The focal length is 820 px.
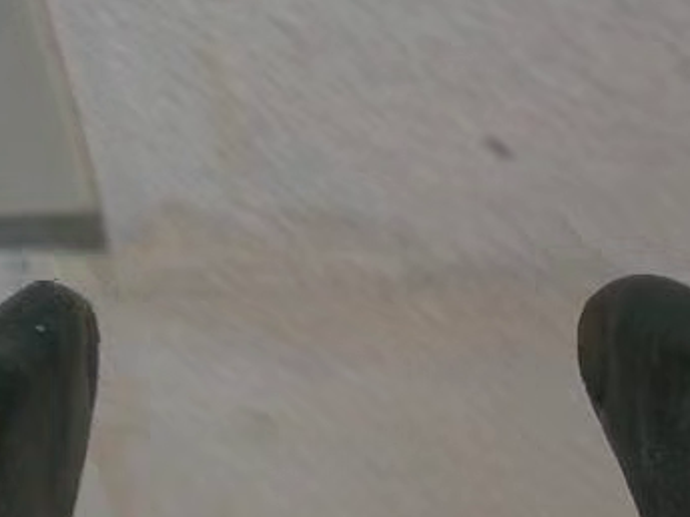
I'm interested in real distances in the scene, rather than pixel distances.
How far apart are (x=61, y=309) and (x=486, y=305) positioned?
0.306 feet

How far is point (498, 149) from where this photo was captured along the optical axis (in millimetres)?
145

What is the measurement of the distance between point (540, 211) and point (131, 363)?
0.116 metres

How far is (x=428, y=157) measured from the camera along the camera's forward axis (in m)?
0.151

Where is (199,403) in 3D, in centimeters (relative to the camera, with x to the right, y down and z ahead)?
(-3.7, 3.7, 20.4)

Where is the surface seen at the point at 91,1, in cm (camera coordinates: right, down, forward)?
(-5.4, -5.5, 17.0)

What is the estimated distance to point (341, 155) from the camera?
0.159 m

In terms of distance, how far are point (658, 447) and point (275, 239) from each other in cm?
10.2

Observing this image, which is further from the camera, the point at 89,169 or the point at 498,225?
the point at 89,169

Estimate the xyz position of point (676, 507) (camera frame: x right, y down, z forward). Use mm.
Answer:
(33, 25, 83)

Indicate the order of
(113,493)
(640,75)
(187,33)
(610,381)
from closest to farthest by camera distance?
(610,381) < (640,75) < (187,33) < (113,493)

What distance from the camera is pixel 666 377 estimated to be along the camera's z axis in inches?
3.28

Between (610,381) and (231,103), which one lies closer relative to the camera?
(610,381)

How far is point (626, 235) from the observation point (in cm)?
14.1

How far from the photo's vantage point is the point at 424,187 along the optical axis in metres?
0.154

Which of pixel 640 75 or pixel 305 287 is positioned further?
pixel 305 287

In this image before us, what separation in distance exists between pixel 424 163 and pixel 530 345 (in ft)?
0.130

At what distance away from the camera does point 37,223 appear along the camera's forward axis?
20.5 centimetres

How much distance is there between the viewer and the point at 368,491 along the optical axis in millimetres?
189

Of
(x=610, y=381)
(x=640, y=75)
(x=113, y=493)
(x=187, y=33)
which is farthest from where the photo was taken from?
(x=113, y=493)

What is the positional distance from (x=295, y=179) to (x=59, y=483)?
9.7 cm

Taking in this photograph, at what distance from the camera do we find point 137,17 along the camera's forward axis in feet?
0.549
